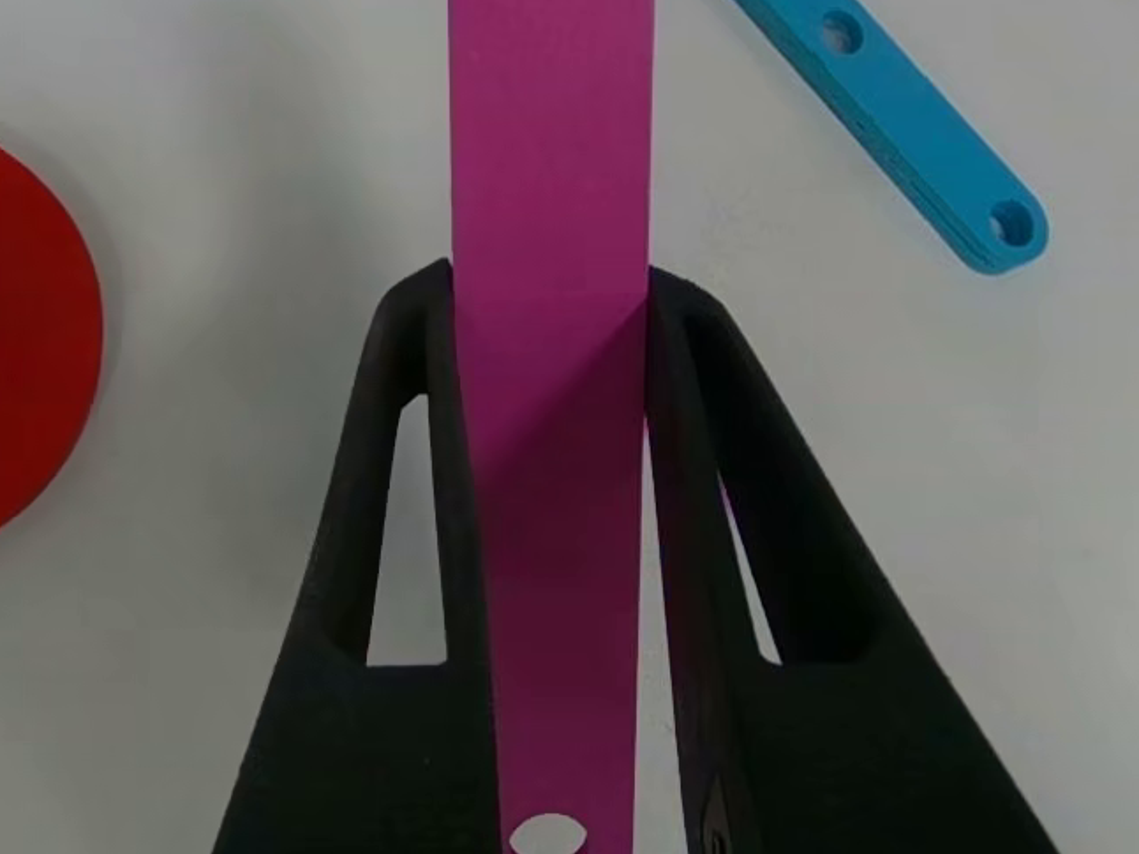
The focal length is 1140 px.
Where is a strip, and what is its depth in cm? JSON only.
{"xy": [550, 78], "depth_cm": 10.9}
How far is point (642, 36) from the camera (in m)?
0.108
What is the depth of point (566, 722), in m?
0.127
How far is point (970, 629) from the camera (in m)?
0.201
